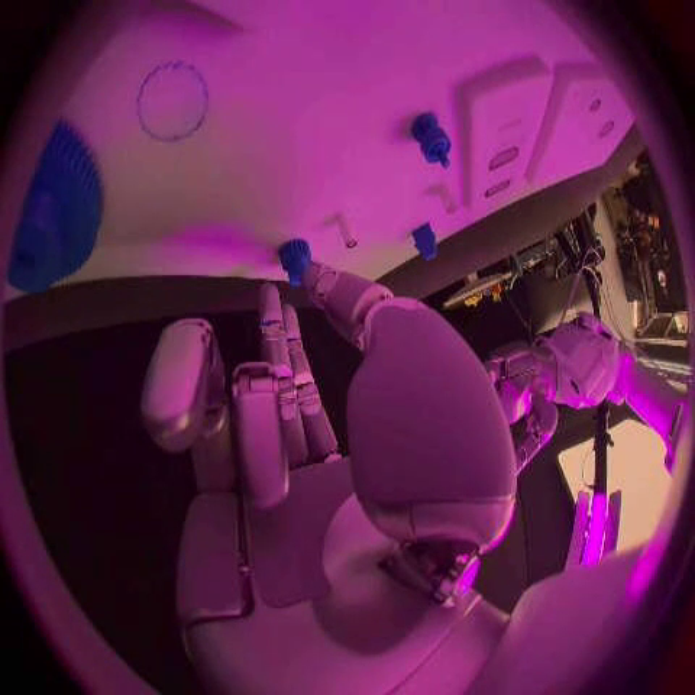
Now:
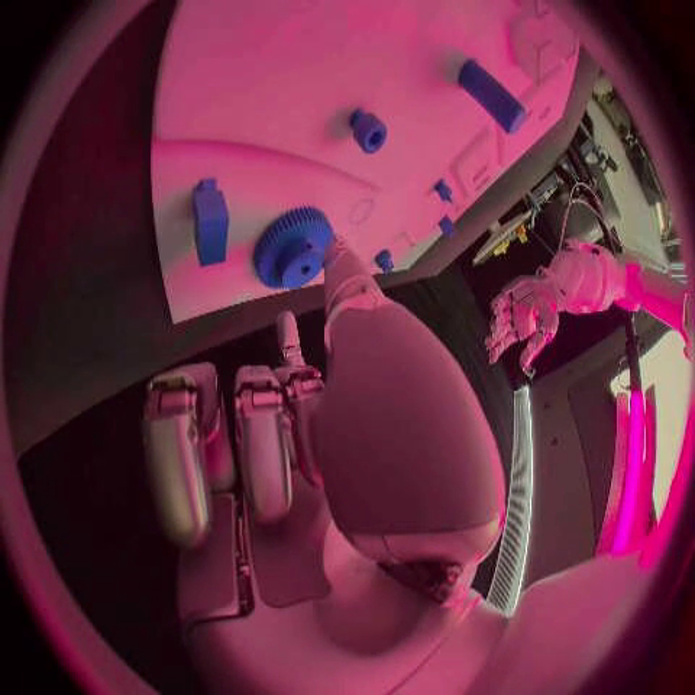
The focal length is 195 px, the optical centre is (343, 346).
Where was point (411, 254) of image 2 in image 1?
[362, 268]
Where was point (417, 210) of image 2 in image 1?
[370, 173]
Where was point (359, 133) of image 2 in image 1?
moved
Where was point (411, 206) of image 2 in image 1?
[354, 151]
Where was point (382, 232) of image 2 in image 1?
[280, 194]
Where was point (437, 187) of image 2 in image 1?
[421, 129]
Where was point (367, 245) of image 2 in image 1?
[244, 216]
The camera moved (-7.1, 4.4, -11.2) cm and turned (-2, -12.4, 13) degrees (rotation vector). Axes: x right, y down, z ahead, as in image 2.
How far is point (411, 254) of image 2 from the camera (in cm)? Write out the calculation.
Same point in image 1: (362, 268)
Lens distortion: too large to triangulate
Depth ≈ 31.8 cm
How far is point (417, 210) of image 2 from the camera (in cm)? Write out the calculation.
Same point in image 1: (370, 173)
Lens distortion: too large to triangulate
Depth ≈ 19.7 cm
